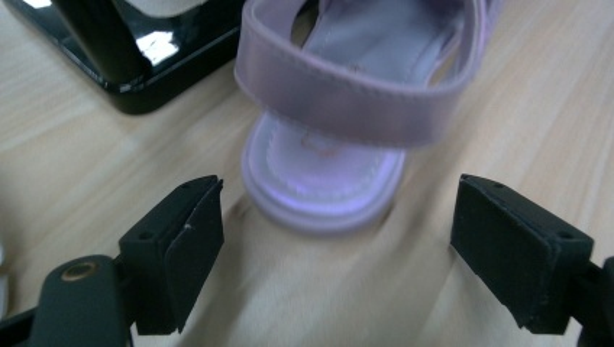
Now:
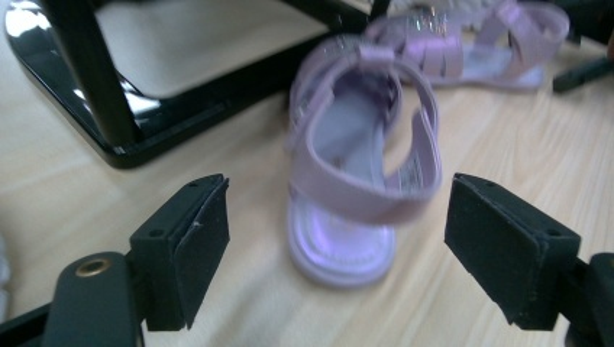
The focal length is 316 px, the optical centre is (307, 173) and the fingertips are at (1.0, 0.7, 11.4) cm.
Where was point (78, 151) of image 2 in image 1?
[80, 95]
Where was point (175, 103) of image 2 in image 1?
[191, 22]
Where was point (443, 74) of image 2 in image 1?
out of view
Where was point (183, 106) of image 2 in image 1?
[200, 24]
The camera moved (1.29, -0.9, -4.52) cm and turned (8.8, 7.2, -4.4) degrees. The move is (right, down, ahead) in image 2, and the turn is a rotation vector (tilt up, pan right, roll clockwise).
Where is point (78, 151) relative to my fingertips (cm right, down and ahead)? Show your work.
Same point in image 1: (80, 95)
Lens distortion: small
With the camera's turn undone = (80, 95) rotated by (-8.8, -7.2, 4.4) degrees = (28, 120)
Shift in x = 28 - 78 = -50 px
Pixels from centre = 28 - 307 = -279 px
Depth = (focal length * move right - pixels from centre * move ahead) / shift = (316 * 1.29 - (-279) * (-4.52)) / (-50) = (407.64 - 1261.08) / (-50) = -853.44 / (-50) = 17.1 cm
Right of the camera ~ -12.6 cm
Down from the camera ~ -1.2 cm
From the fingertips = (right, down, depth) - fingertips = (-12.6, -1.2, 17.1) - (1.0, 0.7, 11.4) = (-13.6, -1.9, 5.7) cm
Would closing now pinch that exact spot? no
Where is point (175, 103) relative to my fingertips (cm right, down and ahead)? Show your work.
Same point in image 1: (191, 22)
Lens distortion: small
With the camera's turn undone = (191, 22) rotated by (-8.8, -7.2, 4.4) degrees = (163, 62)
Shift in y = 62 - 103 = -41 px
Pixels from centre = 62 - 173 = -111 px
Depth = (focal length * move down - pixels from centre * move ahead) / shift = (316 * (-0.9) - (-111) * (-4.52)) / (-41) = (-284.4 - 501.72) / (-41) = -786.12 / (-41) = 19.2 cm
Right of the camera = (x - centre x) * depth / focal length = (175 - 307) * 19.2 / 316 = -8.0 cm
Down from the camera = (y - centre y) * depth / focal length = (103 - 173) * 19.2 / 316 = -4.3 cm
From the fingertips = (right, down, depth) - fingertips = (-8.0, -4.3, 19.2) - (1.0, 0.7, 11.4) = (-9.0, -5.0, 7.8) cm
Would closing now pinch that exact spot? no
